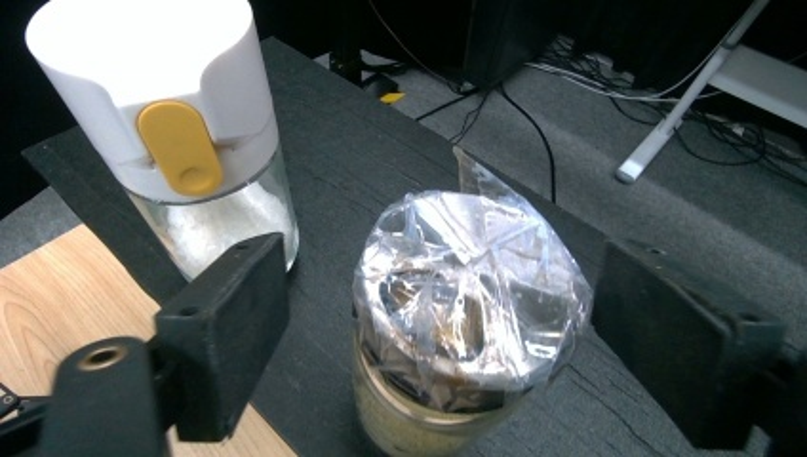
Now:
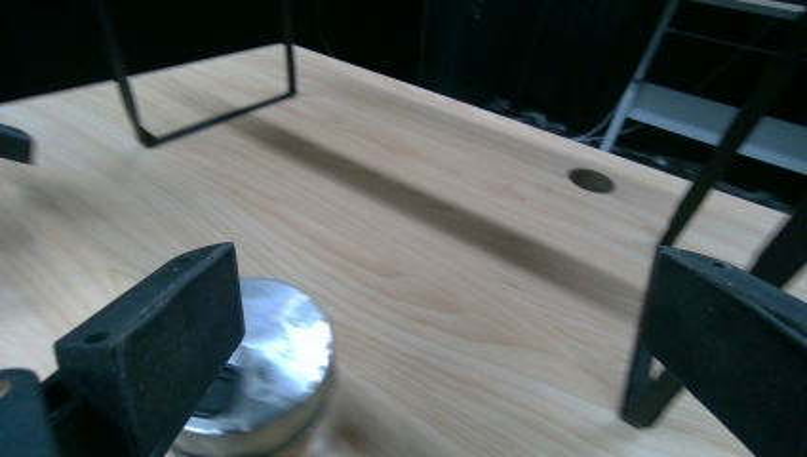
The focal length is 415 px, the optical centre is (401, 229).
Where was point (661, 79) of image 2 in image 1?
[762, 39]
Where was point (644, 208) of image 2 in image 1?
hidden
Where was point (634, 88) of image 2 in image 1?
[723, 54]
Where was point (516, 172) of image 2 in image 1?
hidden
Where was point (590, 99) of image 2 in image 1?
[668, 51]
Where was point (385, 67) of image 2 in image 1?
[431, 19]
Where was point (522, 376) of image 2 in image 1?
out of view
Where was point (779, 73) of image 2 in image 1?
out of view
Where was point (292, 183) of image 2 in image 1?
hidden
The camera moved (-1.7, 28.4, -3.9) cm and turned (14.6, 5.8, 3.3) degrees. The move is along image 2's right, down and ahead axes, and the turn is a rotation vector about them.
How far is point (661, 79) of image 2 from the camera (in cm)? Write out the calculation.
Same point in image 1: (762, 39)
Lens distortion: small
With the camera's turn undone = (762, 39) rotated by (-14.6, -5.8, -3.3) degrees = (663, 149)
Parallax in y = 149 - 79 = 70 px
Pixels from centre = 149 - 229 = -80 px
Depth = (focal length * move down - pixels from centre * move ahead) / parallax = (415 * 28.4 - (-80) * (-3.9)) / 70 = (11786 - 312) / 70 = 11474 / 70 = 163.9 cm
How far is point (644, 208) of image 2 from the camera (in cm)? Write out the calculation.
Same point in image 1: hidden, so can't triangulate
Depth ≈ 40.2 cm
